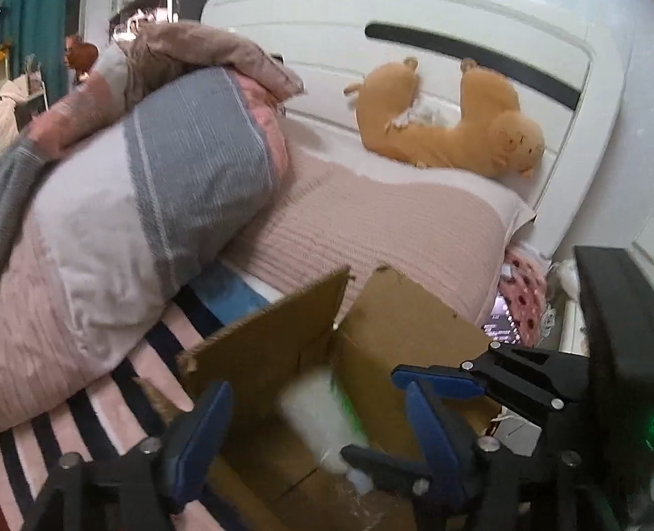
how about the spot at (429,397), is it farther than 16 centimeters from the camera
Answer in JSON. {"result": false}
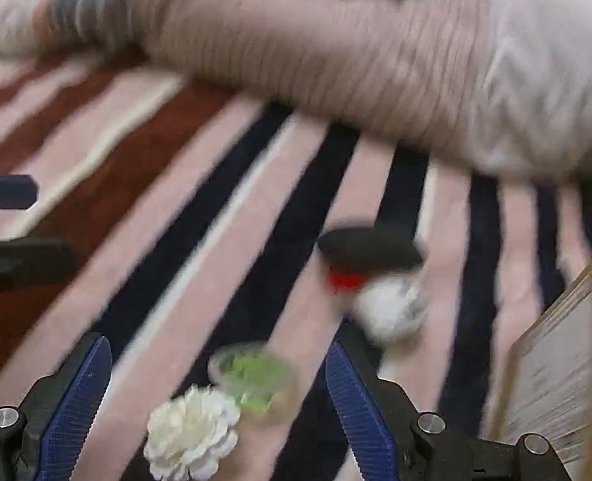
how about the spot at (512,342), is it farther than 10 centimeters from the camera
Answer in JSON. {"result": true}
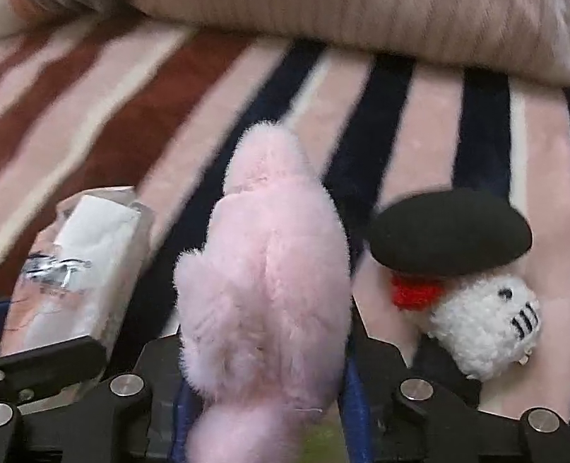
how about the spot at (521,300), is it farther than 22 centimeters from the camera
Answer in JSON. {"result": false}
